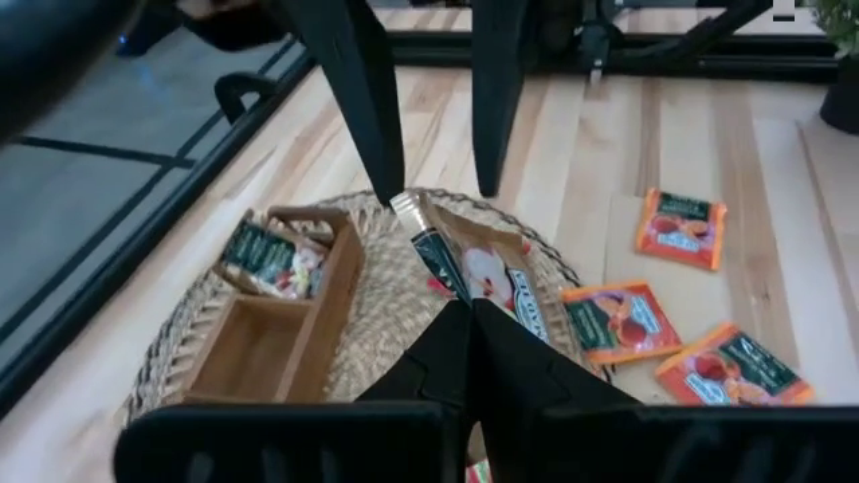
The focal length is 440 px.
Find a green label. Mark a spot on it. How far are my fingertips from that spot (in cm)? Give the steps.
Where the fingertips would meet: pixel (472, 321), depth ~ 11.0 cm
Green label: pixel (690, 208), depth ~ 39.1 cm
Ahead = object depth - fingertip depth = 39.1 - 11.0 = 28.1 cm
Right of the fingertips ~ 22.4 cm
Down from the fingertips ~ -5.3 cm
Total distance = sqrt(ahead**2 + right**2 + down**2) = sqrt(28.1**2 + 22.4**2 + (-5.3)**2) = 36.3 cm
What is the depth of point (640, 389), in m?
0.302
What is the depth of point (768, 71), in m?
0.494
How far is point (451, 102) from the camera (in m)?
0.559
